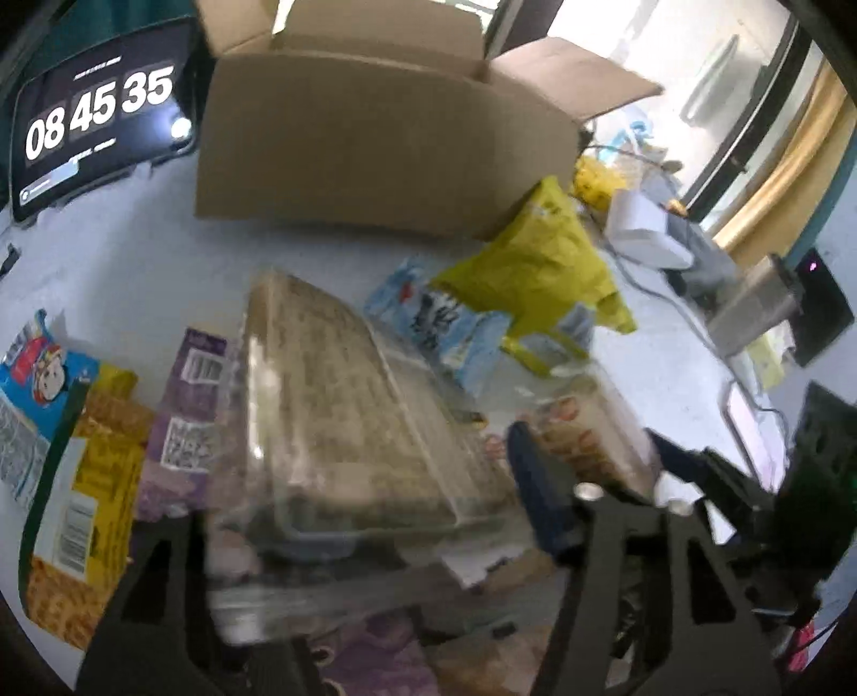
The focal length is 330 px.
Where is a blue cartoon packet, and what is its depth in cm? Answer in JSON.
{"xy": [462, 339], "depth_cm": 17.9}
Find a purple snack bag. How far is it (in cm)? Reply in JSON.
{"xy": [180, 450], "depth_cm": 8.7}
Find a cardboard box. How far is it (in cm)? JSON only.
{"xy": [373, 112], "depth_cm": 15.4}
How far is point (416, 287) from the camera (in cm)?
18.7
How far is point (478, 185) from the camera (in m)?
0.198
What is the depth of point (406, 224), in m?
0.199
